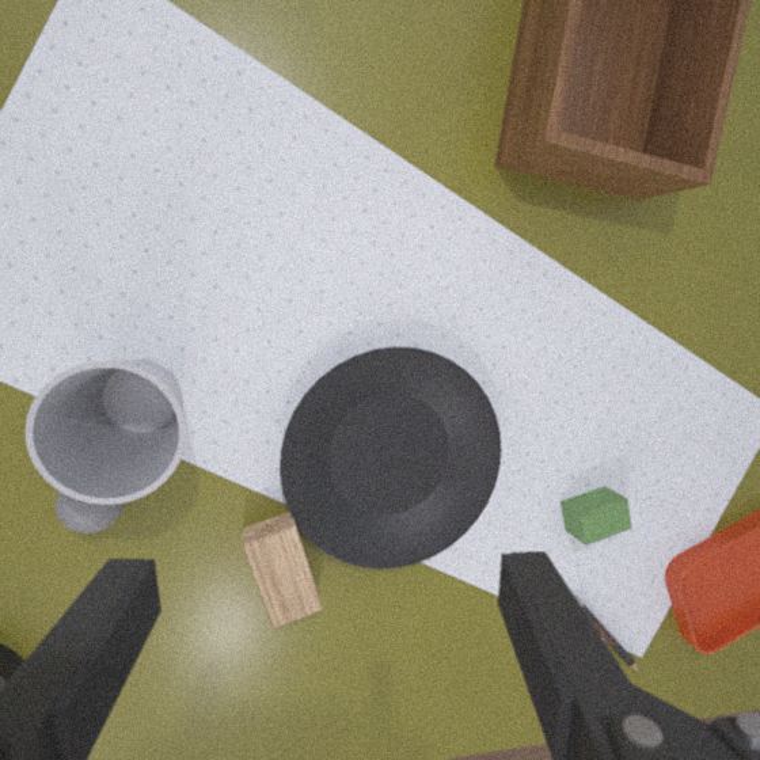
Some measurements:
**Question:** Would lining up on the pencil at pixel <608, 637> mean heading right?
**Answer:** yep

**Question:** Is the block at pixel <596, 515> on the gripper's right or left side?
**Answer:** right

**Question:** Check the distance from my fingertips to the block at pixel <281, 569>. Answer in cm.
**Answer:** 27.6 cm

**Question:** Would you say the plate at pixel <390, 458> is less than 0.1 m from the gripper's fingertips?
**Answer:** nope

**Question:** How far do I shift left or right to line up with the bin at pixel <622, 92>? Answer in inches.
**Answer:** right by 7.8 in

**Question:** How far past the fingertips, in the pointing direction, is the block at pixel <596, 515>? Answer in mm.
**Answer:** 272 mm

